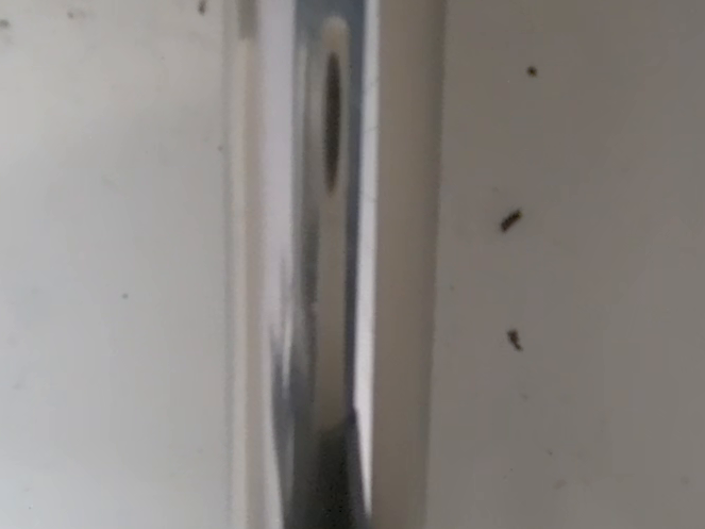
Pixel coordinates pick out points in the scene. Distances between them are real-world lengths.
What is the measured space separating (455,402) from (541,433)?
0.014 m

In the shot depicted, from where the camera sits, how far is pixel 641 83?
3.72 inches

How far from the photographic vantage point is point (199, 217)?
101mm

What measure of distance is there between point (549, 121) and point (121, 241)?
0.202ft

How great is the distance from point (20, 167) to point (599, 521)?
9.7 centimetres

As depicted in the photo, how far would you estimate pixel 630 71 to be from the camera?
94mm

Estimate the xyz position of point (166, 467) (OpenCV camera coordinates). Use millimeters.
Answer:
(-28, 29, 109)

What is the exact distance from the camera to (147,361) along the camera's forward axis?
0.105 metres

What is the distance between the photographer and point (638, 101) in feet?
0.312

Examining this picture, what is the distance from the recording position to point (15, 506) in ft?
0.359

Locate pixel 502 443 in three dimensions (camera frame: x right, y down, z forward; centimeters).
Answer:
(2.2, 2.5, 10.8)

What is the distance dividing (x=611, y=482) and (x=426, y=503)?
28 millimetres

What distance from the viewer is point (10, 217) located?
10.1 centimetres

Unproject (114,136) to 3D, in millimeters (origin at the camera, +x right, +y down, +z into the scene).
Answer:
(-33, -16, 99)

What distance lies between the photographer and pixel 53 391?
10.6cm

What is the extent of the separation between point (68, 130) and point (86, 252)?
0.053ft

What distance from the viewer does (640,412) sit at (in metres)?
0.104

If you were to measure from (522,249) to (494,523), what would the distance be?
40mm
